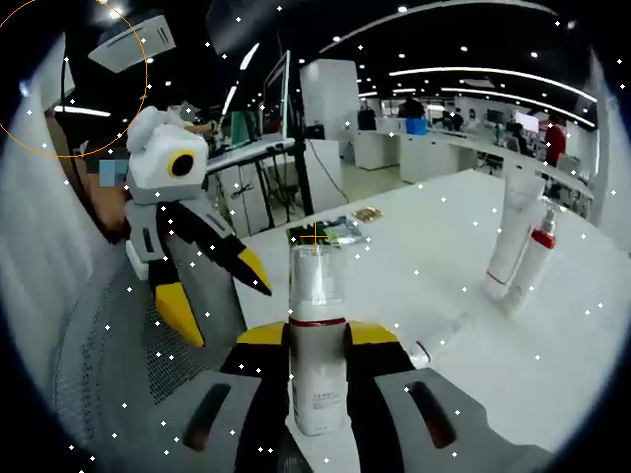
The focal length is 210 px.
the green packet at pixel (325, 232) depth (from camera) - 44.8 cm.
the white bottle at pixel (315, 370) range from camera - 9.2 cm.
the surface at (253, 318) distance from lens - 26.7 cm.
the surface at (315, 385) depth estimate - 9.1 cm.
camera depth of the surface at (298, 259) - 10.8 cm.
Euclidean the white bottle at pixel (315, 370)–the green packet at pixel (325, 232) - 36.4 cm.
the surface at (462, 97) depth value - 365.6 cm.
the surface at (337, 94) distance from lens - 379.3 cm.
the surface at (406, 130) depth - 264.3 cm.
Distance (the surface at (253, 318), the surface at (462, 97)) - 644.0 cm.
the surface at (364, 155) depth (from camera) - 357.9 cm.
